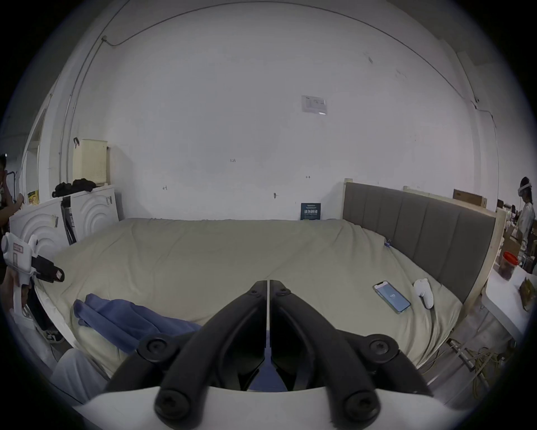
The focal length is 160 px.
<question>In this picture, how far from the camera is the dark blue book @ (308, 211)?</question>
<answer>51.9 inches</answer>
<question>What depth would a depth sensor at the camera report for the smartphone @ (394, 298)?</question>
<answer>14.0 inches</answer>
